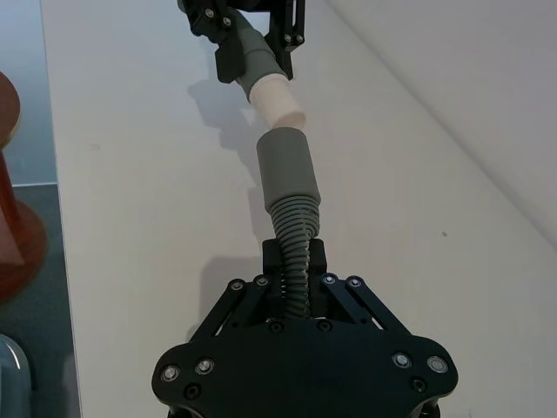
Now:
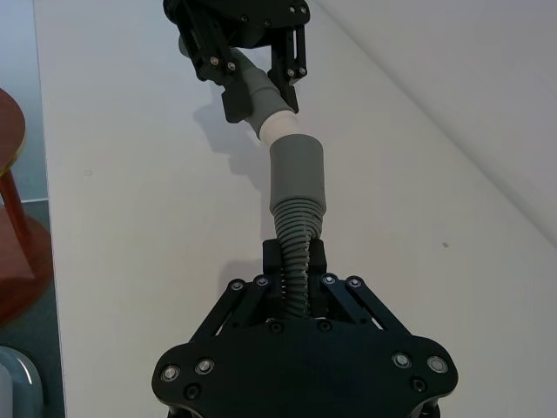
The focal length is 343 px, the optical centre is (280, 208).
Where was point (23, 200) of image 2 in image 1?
[13, 185]
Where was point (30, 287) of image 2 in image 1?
[19, 273]
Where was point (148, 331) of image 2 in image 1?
[158, 302]
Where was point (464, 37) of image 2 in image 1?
[465, 34]
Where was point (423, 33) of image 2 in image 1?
[425, 29]
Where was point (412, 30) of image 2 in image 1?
[414, 26]
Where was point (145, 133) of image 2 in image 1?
[152, 113]
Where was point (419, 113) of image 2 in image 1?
[419, 107]
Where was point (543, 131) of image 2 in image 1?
[539, 127]
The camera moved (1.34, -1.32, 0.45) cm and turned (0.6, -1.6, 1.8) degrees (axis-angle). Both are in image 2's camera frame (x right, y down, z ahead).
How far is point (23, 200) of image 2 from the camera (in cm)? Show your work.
Same point in image 1: (13, 185)
Lens distortion: small
Without the rotation = (13, 185) rotated by (-0.6, 1.6, -1.8) degrees = (28, 197)
Parallax in x = 28 - 23 = 5 px, too small to triangulate
Estimated depth ≈ 131.7 cm
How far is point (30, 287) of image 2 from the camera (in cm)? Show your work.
Same point in image 1: (19, 273)
Lens distortion: small
Without the rotation = (19, 273) rotated by (-0.6, 1.6, -1.8) degrees = (35, 283)
Parallax in x = 35 - 30 = 5 px, too small to triangulate
Estimated depth ≈ 106.2 cm
